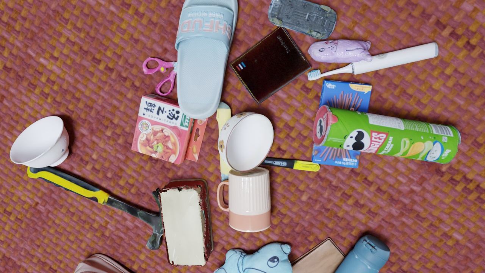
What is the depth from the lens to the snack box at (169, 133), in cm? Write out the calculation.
Opposite edges: (136, 122), (202, 138)
Real size across the line of sight ~ 13.4 cm
Size in pixels = sqrt((202 - 136)**2 + (138 - 122)**2) = 68 px
Focal length ~ 350 px
Depth = focal length * real size / size in pixels = 350 * 13.4 / 68 = 69.0 cm
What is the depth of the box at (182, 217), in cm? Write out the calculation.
Opposite edges: (181, 179), (191, 265)
Real size across the line of sight ~ 17.5 cm
Size in pixels = sqrt((191 - 181)**2 + (265 - 179)**2) = 87 px
Depth = focal length * real size / size in pixels = 350 * 17.5 / 87 = 70.4 cm
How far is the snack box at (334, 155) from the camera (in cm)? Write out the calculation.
Opposite edges: (348, 82), (335, 166)
Real size across the line of sight ~ 15.8 cm
Size in pixels = sqrt((348 - 335)**2 + (166 - 82)**2) = 85 px
Depth = focal length * real size / size in pixels = 350 * 15.8 / 85 = 65.1 cm
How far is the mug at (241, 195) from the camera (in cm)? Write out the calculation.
Opposite edges: (254, 168), (254, 232)
Real size across the line of sight ~ 12.5 cm
Size in pixels = 232 - 168 = 64 px
Depth = focal length * real size / size in pixels = 350 * 12.5 / 64 = 68.4 cm
